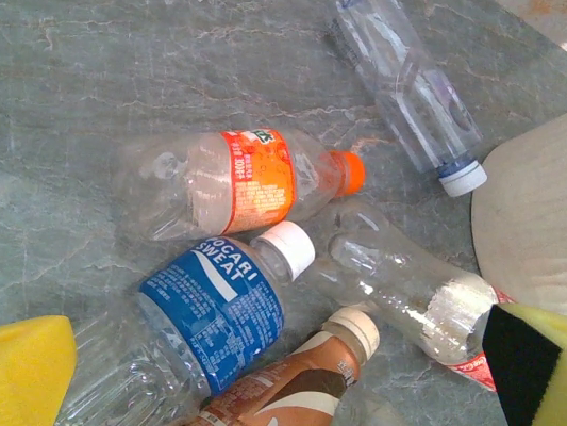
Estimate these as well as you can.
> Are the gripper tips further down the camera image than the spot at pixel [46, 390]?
no
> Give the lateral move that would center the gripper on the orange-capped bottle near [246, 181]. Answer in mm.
17 left
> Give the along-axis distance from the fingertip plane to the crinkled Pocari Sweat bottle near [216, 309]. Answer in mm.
67
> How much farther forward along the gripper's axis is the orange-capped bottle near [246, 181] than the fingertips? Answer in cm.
12.2
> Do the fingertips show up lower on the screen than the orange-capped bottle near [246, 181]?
yes
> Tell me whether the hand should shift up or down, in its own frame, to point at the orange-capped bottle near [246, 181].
down
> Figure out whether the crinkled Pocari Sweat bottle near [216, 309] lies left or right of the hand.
left
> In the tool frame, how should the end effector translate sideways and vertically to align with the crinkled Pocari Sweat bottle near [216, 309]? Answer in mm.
26 left, then 61 down
